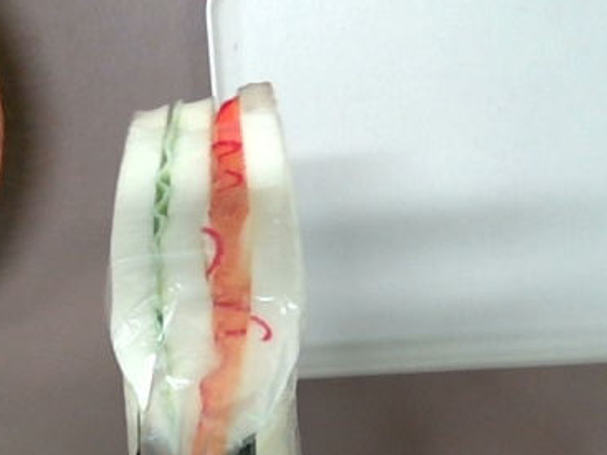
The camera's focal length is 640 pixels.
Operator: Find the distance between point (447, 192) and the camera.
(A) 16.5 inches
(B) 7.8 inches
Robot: A
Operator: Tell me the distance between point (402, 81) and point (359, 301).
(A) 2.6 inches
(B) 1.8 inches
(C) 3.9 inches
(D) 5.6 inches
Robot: D
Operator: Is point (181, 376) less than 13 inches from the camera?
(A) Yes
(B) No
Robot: A
